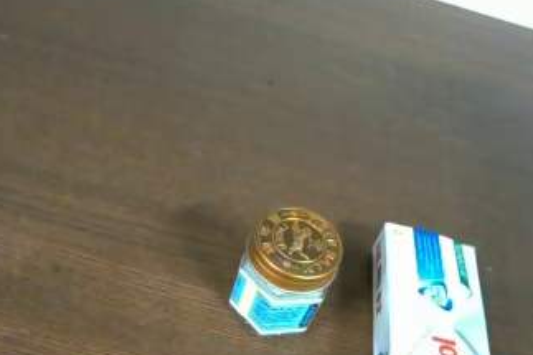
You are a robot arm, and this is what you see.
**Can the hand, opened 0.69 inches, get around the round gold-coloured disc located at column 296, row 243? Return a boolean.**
false

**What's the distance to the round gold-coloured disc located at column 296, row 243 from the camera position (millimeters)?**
around 224 millimeters

